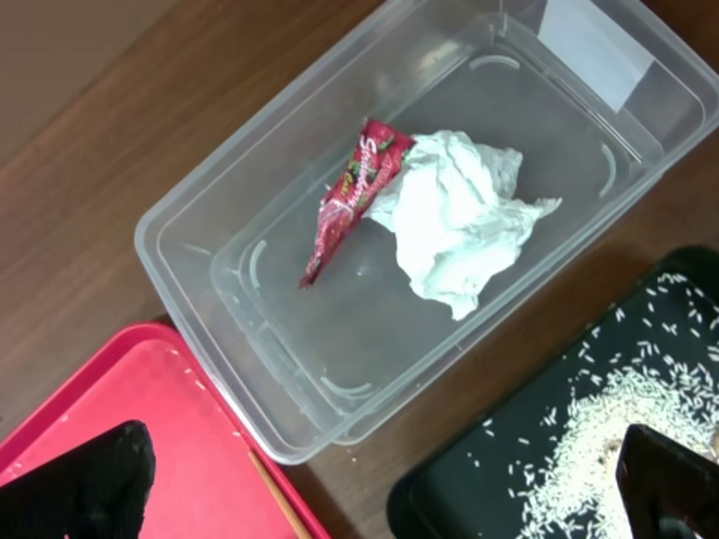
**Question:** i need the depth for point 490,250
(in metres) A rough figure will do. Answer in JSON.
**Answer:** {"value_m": 0.33}

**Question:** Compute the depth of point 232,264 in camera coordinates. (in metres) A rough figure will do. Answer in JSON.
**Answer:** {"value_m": 0.40}

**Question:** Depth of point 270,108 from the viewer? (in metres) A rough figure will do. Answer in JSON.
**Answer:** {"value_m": 0.31}

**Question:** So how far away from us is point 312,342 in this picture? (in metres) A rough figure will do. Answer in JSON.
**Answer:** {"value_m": 0.38}

